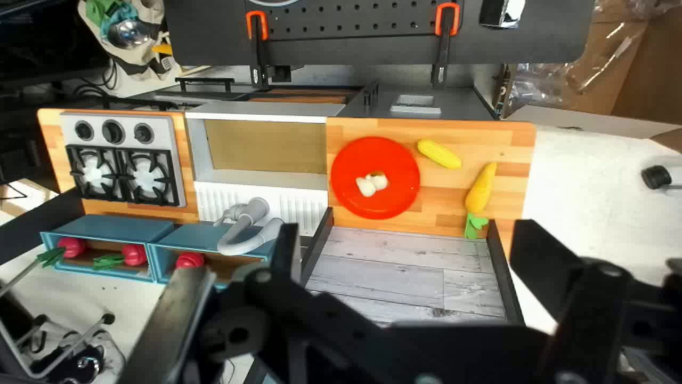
- deeper of the surface at (322, 317) and the round red plate at pixel (394, 159): the round red plate at pixel (394, 159)
- the white rectangular sink at pixel (267, 110) / the round red plate at pixel (394, 159) distance: 31.1 centimetres
- measured depth of the white rectangular sink at pixel (267, 110): 86.7 centimetres
- the surface at (274, 123) camera depth: 90.3 centimetres
- the surface at (157, 280) z distance from camera: 85.3 centimetres
